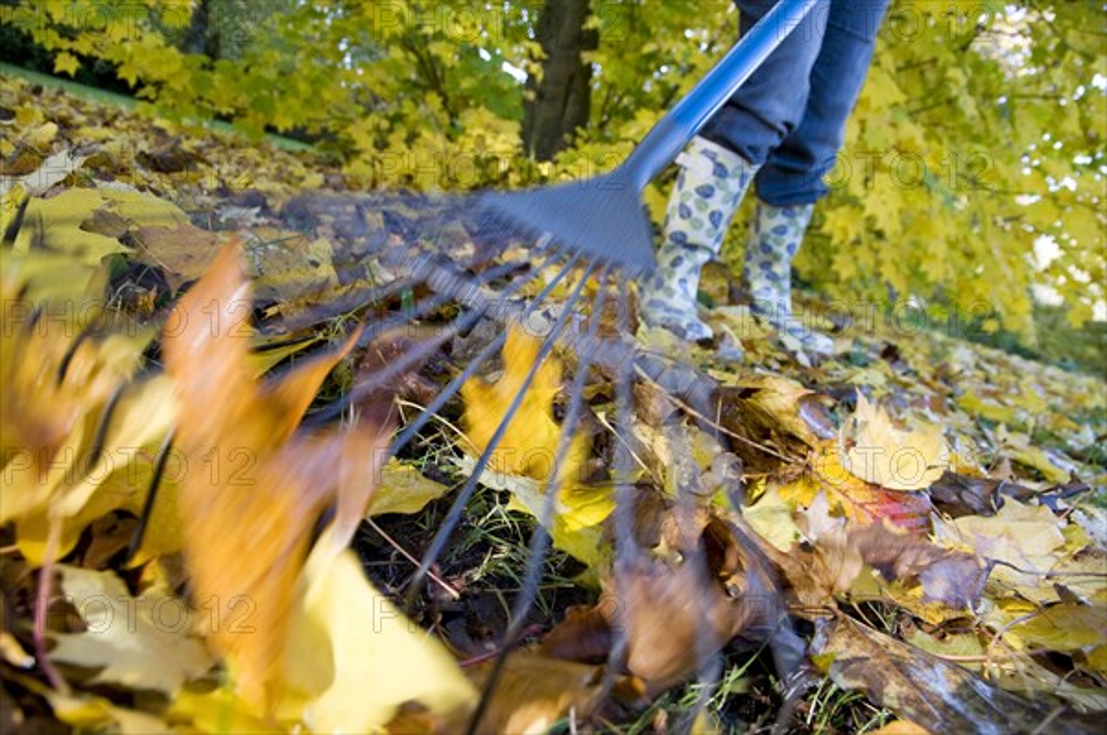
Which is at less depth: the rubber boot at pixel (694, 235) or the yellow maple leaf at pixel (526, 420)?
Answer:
the yellow maple leaf
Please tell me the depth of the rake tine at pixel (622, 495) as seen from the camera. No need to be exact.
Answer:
54 centimetres
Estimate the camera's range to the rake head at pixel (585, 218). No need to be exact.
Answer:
70 centimetres
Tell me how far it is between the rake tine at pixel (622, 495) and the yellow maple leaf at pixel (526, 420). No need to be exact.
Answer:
7 centimetres
